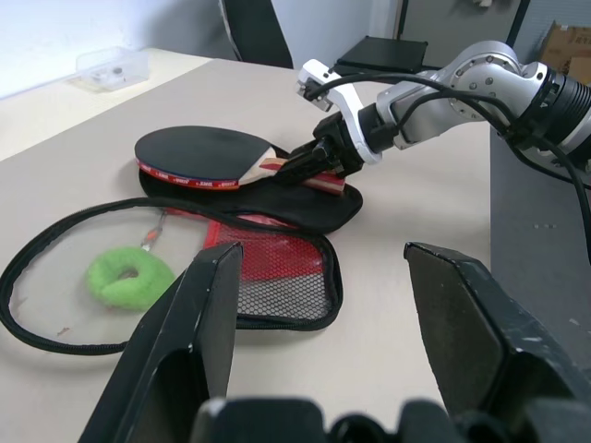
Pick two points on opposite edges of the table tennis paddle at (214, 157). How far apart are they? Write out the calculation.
Actual size ≈ 17.3 cm
Opposite edges: (134, 152), (283, 163)
Apparent size = sqrt((283 - 134)^2 + (163 - 152)^2) = 149 px
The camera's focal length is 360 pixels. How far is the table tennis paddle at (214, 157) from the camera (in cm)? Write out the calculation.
Depth = focal length * actual size / apparent size = 360 * 17.3 / 149 = 41.8 cm
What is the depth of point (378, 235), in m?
0.36
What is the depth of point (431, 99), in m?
0.31
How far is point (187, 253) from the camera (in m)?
0.34
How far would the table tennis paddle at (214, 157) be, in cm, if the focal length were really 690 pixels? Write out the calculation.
Depth = focal length * actual size / apparent size = 690 * 17.3 / 149 = 80.1 cm
